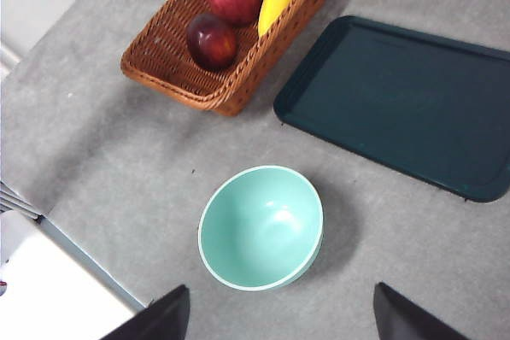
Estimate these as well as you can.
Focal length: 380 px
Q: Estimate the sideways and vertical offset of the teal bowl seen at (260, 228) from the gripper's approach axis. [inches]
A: left 0.8 in, down 3.9 in
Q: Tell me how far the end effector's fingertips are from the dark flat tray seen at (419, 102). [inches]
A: 13.5 in
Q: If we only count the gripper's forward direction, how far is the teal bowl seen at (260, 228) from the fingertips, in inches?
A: 10.4 in
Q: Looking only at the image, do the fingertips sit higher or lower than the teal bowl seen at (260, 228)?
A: lower
